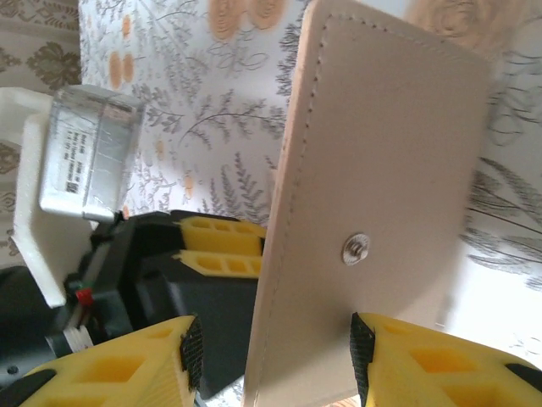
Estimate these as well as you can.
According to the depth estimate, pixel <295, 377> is 0.096 m from the camera.
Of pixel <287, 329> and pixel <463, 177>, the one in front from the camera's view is pixel <287, 329>.
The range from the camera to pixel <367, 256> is 0.095 m.
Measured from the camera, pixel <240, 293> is 0.124 m away.
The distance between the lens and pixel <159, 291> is 0.121 m.
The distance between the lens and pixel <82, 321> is 0.106 m.
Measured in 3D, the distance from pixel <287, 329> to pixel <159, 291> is 0.056 m.
